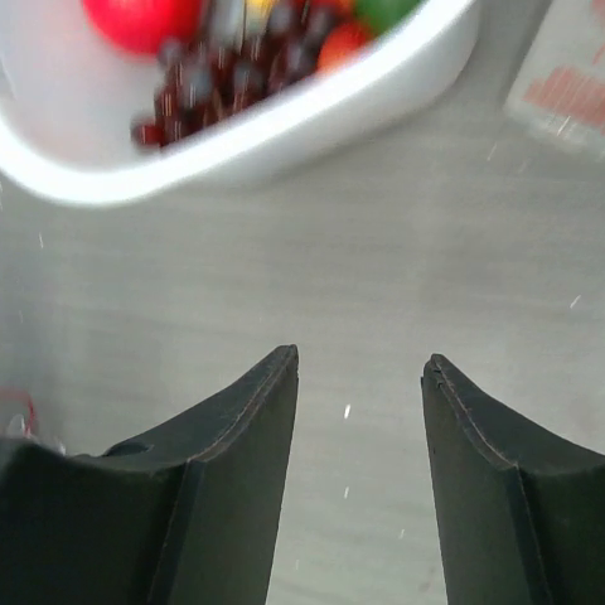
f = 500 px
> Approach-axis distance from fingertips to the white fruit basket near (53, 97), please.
about 18.0cm
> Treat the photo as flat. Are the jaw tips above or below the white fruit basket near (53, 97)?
below
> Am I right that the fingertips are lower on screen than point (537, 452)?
no
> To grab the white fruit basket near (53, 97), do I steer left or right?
left
